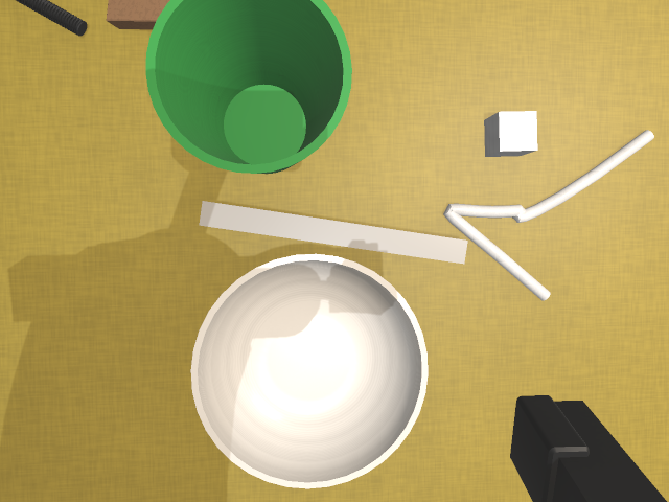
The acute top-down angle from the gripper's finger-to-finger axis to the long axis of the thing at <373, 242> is 9 degrees.
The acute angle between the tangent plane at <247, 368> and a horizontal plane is 25 degrees.
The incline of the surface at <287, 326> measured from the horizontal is 0 degrees.
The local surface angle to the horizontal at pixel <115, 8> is 19 degrees.
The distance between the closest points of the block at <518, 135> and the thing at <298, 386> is 8.7 centimetres.
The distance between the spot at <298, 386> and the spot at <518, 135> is 17.1 centimetres.
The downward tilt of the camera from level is 85 degrees.
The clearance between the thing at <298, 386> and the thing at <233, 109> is 3.9 centimetres.
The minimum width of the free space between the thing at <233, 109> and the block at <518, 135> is 9.0 centimetres.
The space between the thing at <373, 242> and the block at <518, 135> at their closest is 4.7 centimetres.
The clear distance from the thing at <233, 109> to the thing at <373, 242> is 1.7 centimetres.
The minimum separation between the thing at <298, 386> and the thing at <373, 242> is 1.0 centimetres.
